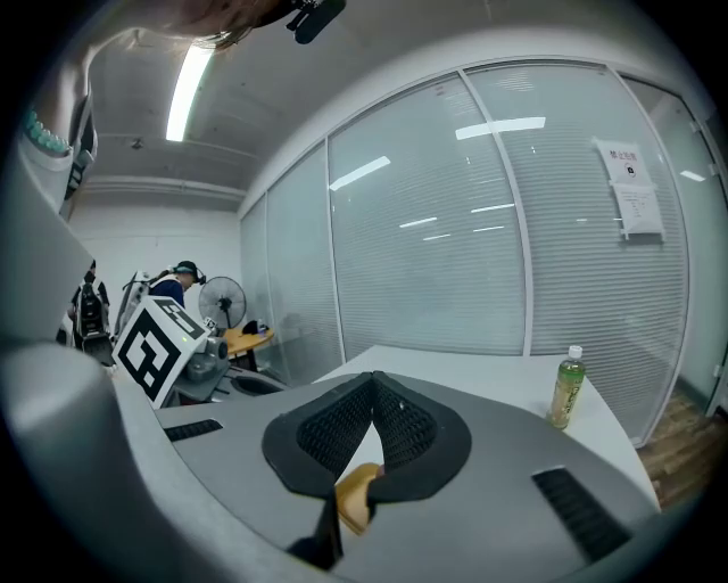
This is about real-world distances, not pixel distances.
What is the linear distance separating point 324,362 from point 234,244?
7.779ft

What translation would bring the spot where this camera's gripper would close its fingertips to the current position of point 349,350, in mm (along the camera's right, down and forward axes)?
(-118, 358, 1025)

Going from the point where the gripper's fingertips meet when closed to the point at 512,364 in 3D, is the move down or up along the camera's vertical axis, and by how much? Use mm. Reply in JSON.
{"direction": "down", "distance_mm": 253}

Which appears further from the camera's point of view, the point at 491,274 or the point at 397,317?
the point at 397,317

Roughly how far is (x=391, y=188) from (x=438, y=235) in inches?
15.01

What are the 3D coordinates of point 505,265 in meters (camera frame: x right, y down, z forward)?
(0.589, -0.103, 0.618)

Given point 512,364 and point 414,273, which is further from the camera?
point 414,273

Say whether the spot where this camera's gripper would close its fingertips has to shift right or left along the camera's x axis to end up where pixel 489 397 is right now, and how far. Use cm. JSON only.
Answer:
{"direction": "right", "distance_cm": 38.3}

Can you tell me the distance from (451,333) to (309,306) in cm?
103.0

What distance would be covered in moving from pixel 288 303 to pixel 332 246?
75.5 centimetres

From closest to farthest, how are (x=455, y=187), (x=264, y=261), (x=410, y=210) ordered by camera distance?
(x=455, y=187) < (x=410, y=210) < (x=264, y=261)

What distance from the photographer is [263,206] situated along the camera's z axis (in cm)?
175.1

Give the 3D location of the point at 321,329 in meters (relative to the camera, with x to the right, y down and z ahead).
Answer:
(-0.358, 0.304, 1.273)

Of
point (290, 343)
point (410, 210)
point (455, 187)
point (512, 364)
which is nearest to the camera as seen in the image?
point (512, 364)

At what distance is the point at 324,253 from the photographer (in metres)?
1.185

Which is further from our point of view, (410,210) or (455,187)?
(410,210)

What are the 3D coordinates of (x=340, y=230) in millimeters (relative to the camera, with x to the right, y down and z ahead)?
(-181, -393, 1093)

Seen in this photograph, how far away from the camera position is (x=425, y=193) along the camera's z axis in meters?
0.777

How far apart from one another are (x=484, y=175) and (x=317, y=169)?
118.3 centimetres

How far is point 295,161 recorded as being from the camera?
133.8 centimetres

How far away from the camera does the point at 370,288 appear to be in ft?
3.296

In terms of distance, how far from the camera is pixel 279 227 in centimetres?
153.0

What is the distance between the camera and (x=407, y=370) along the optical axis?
2.218 feet

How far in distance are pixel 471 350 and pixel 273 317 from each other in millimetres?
1818

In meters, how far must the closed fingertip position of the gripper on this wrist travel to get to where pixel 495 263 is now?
0.793

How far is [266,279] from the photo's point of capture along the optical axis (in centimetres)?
174.1

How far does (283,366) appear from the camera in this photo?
173.1 cm
